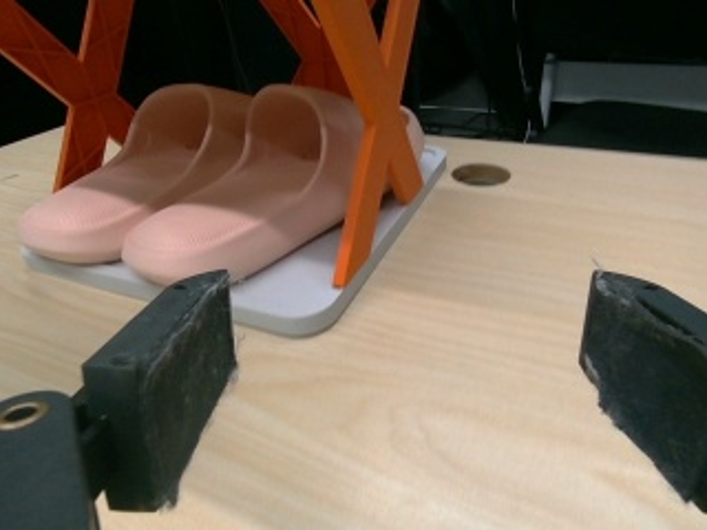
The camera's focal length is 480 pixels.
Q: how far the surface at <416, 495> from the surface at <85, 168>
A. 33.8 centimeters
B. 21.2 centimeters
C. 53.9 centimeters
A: A
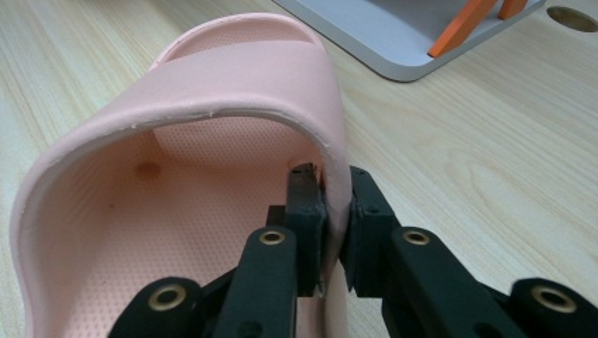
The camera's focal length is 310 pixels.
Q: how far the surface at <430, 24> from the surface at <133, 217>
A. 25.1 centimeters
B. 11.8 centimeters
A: A
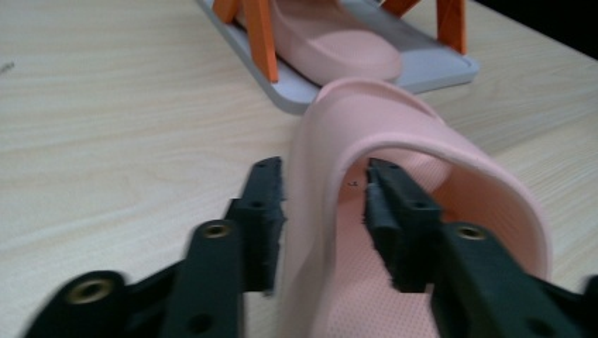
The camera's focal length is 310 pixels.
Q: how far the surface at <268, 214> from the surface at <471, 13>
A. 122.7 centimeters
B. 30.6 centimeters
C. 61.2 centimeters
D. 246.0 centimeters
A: C
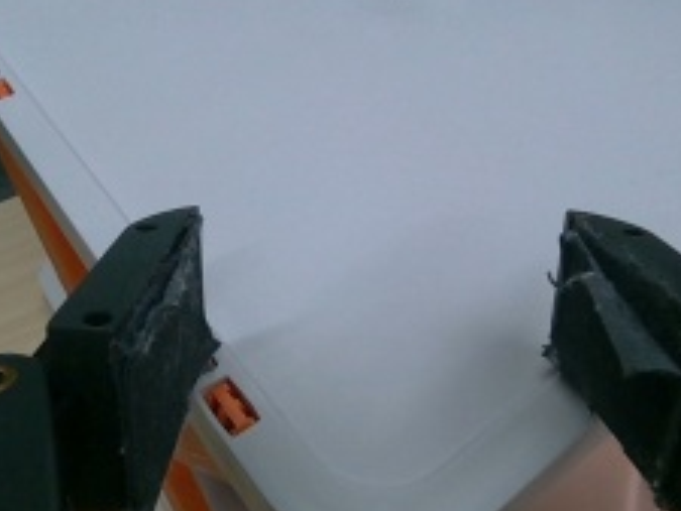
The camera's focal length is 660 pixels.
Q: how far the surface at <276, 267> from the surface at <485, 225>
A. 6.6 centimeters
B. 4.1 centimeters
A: B
